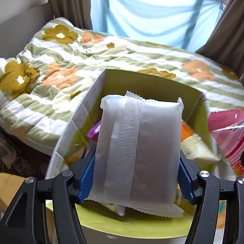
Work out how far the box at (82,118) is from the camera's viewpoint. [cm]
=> Its depth is about 30.9 centimetres.
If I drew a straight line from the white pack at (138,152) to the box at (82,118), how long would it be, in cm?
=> About 23.9 centimetres.
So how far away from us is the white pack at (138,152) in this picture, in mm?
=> About 95 millimetres from the camera.
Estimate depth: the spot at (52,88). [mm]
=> About 811 millimetres from the camera.
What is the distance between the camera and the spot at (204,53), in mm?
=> The camera is 1256 millimetres from the spot at (204,53).
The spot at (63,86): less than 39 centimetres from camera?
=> No
